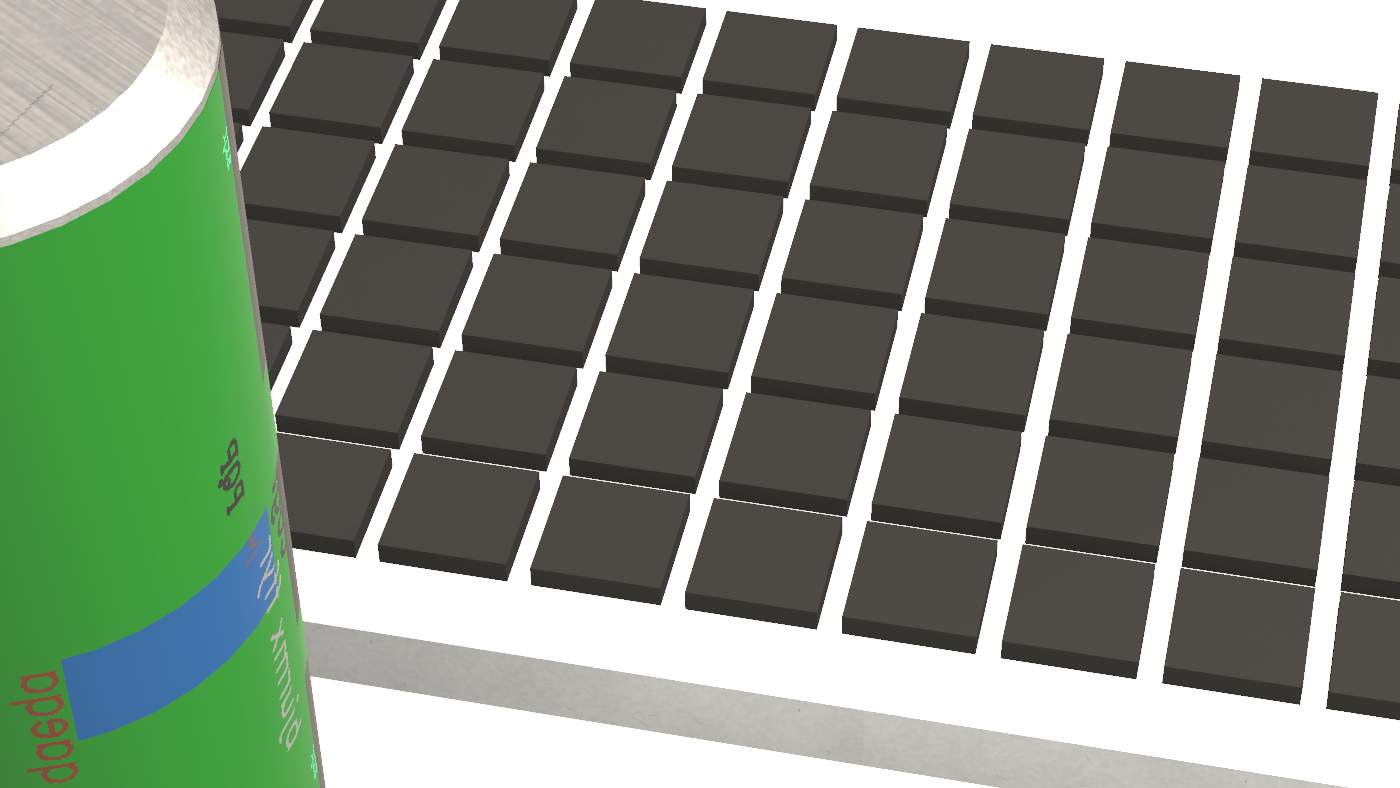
1. Which of pixel (954, 563) and pixel (510, 20) is at the front, depth-wise? Use a full sentence.
Weighing pixel (954, 563) against pixel (510, 20) for camera distance, the nearer is pixel (954, 563).
2. Is pixel (31, 609) further away from the camera than pixel (953, 368)? Return a boolean.
false
3. Guess how far pixel (466, 783) is from the lens. Use a full sentence.
From where the picture was taken, pixel (466, 783) is about 41 centimeters away.
4. is pixel (1057, 331) closer than 82 centimeters to the camera
Return a boolean.
true
5. distance camera pixel (300, 577)
Use a full sentence.
The distance from the camera to pixel (300, 577) comes out to 41 centimeters.
6. Find the distance between pixel (300, 577) and pixel (954, 563). Tell me briefly.
Going straight from pixel (300, 577) to pixel (954, 563) covers 8 centimeters.
7. If you stretched a string from pixel (510, 20) straight to pixel (31, 609), how long would it be? Tell me briefly.
The distance separating pixel (510, 20) and pixel (31, 609) is roughly 19 centimeters.
